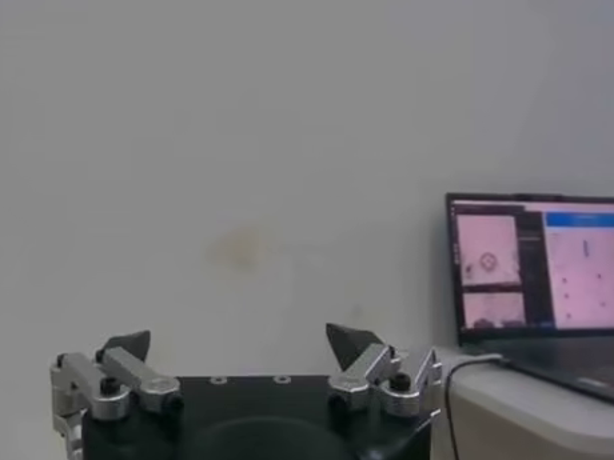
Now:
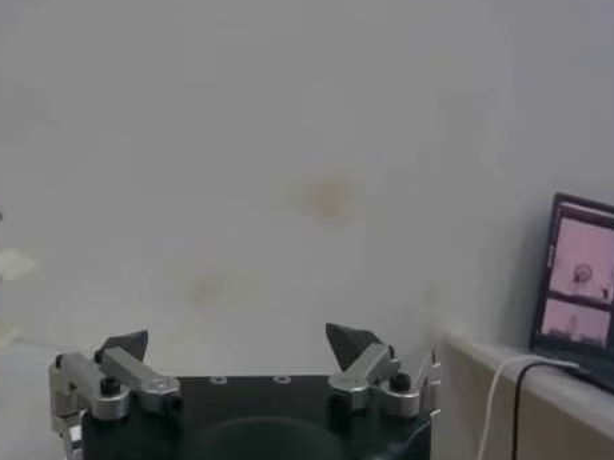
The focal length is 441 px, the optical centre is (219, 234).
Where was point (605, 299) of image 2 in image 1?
[514, 280]
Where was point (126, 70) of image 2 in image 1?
[10, 169]
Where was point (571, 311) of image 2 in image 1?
[487, 299]
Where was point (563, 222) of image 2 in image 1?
[459, 219]
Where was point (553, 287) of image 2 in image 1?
[465, 281]
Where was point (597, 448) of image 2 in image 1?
[520, 441]
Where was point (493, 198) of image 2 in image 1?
[392, 210]
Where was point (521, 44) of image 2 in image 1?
[378, 67]
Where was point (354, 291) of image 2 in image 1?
[285, 331]
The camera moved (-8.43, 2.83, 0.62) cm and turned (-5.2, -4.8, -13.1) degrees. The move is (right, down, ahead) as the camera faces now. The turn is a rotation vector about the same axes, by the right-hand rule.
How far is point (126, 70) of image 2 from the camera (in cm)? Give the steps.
Same point in image 1: (10, 169)
Lens distortion: small
Corrected for the turn = (10, 169) rotated by (5.2, 4.8, 13.1) degrees = (73, 89)
Shift in x = 73 - 126 = -53 px
Pixels from centre = 73 - 219 = -146 px
Depth = (focal length * move right - pixels from centre * move ahead) / shift = (441 * (-8.43) - (-146) * 0.62) / (-53) = (-3717.63 - (-90.52)) / (-53) = -3627.11 / (-53) = 68.4 cm
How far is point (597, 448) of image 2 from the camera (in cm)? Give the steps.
Same point in image 1: (520, 441)
Lens distortion: small
Corrected for the turn = (520, 441) rotated by (5.2, 4.8, 13.1) degrees = (509, 471)
Shift in x = 509 - 597 = -88 px
Pixels from centre = 509 - 219 = 290 px
Depth = (focal length * move right - pixels from centre * move ahead) / shift = (441 * (-8.43) - 290 * 0.62) / (-88) = (-3717.63 - 179.8) / (-88) = -3897.43 / (-88) = 44.3 cm
